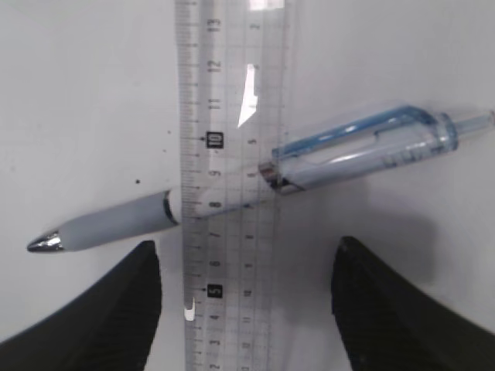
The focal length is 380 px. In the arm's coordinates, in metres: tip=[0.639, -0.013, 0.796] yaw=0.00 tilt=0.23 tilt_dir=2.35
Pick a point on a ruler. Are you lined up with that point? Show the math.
Ruler: pixel (230, 40)
Spot straight below the gripper: (247, 243)
Offset right in the picture ≈ -0.006 m
Offset up in the picture ≈ 0.064 m
Picture right, in the arm's axes = (cos(yaw), sin(yaw)) = (cos(0.00), sin(0.00)) = (1.000, 0.000)
Picture up, in the arm's axes = (-sin(yaw), cos(yaw)) = (0.000, 1.000)
Move = offset right × picture right + offset up × picture up = -0.006 × (1.000, 0.000) + 0.064 × (0.000, 1.000) = (-0.006, 0.064) m
New position = tip + move = (0.639, -0.013) + (-0.006, 0.064) = (0.633, 0.051) m
Length of the move = √((-0.006)² + 0.064²) = 0.064 m
Lined up (within 0.02 m)? 0.064 ≥ 0.02, so no
